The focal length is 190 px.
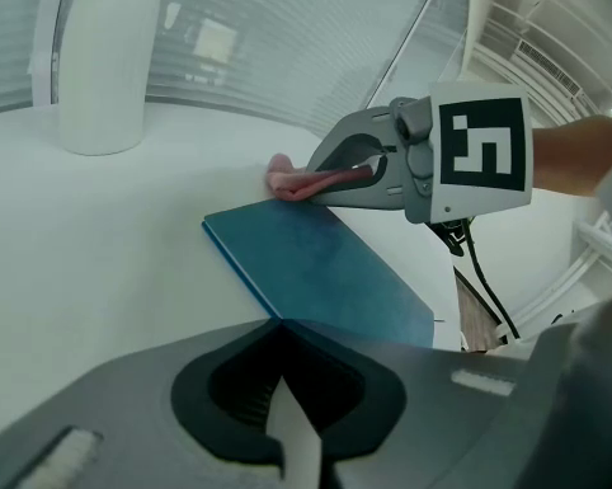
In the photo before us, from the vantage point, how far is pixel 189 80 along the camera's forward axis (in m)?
0.270

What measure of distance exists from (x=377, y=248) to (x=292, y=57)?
536 mm

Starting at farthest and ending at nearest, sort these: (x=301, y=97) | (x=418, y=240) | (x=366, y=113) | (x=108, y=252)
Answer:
(x=301, y=97), (x=418, y=240), (x=366, y=113), (x=108, y=252)

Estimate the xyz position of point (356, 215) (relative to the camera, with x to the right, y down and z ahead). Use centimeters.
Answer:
(8.2, -4.6, 30.9)

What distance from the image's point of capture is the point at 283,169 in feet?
0.696

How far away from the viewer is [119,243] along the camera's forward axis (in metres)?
0.095

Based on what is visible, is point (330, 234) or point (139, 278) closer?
point (139, 278)

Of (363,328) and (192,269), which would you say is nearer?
(192,269)

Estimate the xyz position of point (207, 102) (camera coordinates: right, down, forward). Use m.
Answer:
(-0.219, -0.330, 0.336)

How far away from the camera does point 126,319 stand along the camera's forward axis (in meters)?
0.075

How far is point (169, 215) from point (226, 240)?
5.5 centimetres

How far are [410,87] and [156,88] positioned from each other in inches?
57.80

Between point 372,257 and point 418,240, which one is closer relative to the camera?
point 372,257

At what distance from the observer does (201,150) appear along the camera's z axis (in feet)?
0.710

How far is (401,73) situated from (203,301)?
1.357 meters

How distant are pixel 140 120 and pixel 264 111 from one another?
0.414 metres

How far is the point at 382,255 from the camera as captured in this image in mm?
266

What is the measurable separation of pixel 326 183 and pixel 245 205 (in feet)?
0.286

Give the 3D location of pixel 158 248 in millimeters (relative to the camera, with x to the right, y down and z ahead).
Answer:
(-103, 5, 111)

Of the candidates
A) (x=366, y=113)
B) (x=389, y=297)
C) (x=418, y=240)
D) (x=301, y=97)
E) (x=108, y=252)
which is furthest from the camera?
(x=301, y=97)

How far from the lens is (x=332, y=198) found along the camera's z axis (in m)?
0.201

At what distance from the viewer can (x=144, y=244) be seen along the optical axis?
0.105 meters

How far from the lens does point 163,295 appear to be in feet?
0.314
